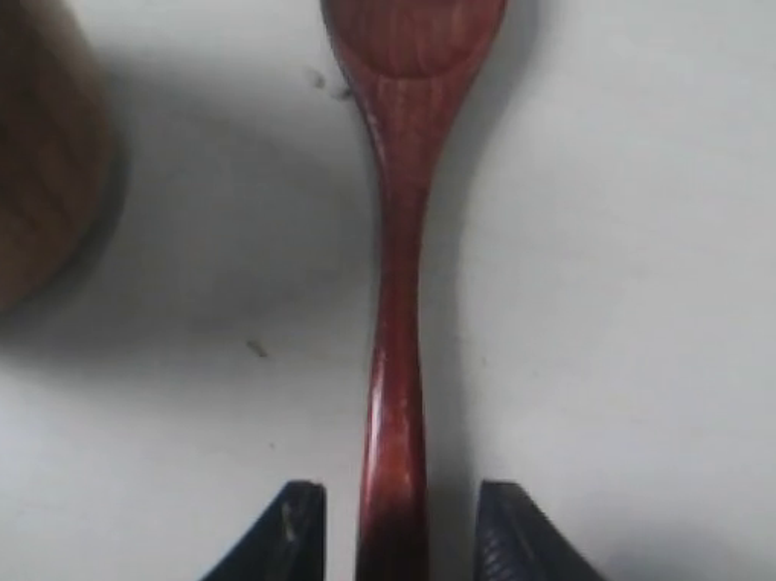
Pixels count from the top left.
(1) A tight bounding box around the wooden spoon seen at x=412, y=54 must grow to also include the brown wooden cup seen at x=19, y=145. Which side edge has to be pushed outward, the left or right one?
Solution: Left.
(2) To make the wooden spoon seen at x=412, y=54's bounding box enclose the brown wooden cup seen at x=19, y=145 as well, do you extend it on the right or left side?
Solution: Left.
